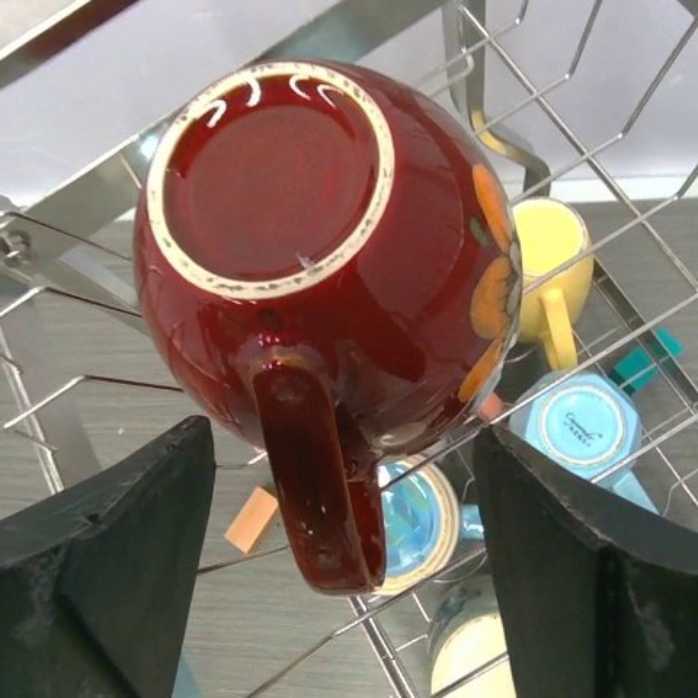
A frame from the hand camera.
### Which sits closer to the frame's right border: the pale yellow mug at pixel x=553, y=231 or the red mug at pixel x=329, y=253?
The pale yellow mug

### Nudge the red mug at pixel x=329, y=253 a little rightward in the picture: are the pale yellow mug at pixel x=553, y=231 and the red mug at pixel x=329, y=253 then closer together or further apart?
Closer together

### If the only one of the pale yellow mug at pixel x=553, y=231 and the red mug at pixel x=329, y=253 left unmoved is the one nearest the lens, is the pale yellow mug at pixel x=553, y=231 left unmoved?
No

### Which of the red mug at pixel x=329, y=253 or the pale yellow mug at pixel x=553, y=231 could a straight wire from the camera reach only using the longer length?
The pale yellow mug

